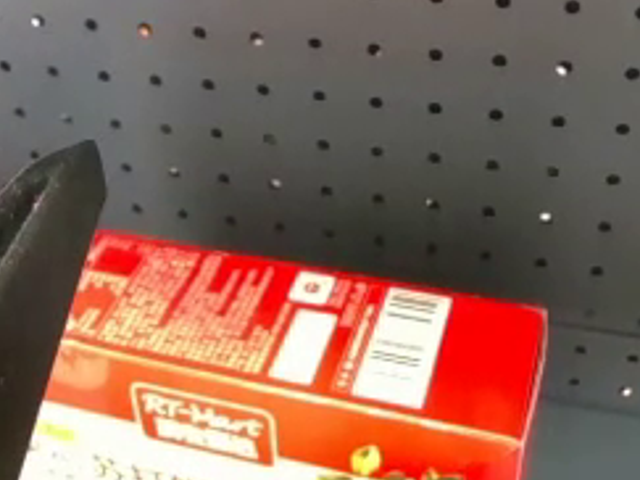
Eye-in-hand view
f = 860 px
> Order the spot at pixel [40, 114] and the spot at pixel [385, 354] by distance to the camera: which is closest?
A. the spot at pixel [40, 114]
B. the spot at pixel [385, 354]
B.
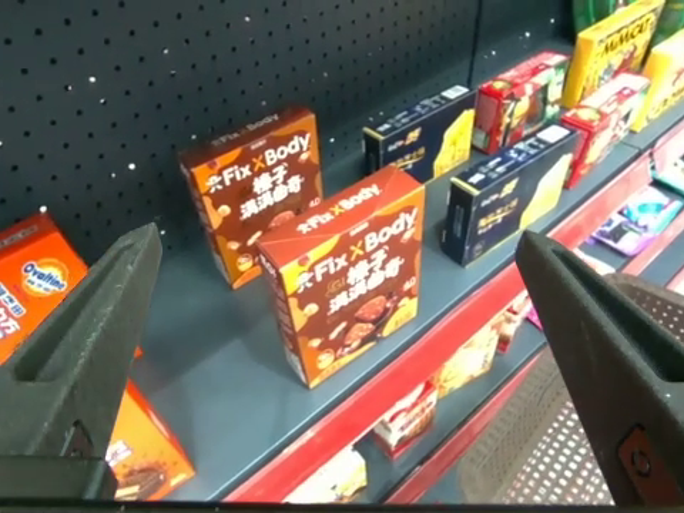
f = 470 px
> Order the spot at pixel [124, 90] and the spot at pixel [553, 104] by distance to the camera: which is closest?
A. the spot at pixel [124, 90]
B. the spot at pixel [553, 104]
A.
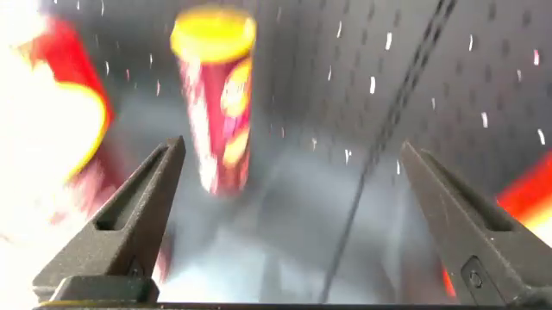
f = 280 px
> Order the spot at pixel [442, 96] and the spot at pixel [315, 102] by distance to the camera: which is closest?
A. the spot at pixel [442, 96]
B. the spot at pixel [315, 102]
A.
